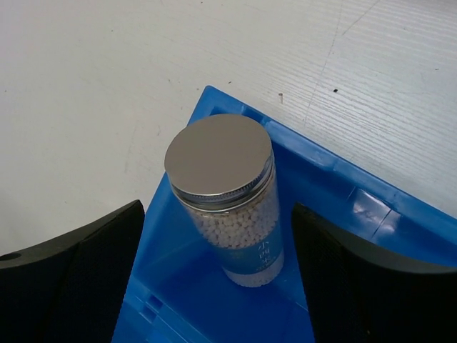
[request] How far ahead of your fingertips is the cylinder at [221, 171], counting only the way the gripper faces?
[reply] 0.6 centimeters
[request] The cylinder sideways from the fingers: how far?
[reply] Right by 0.3 centimeters
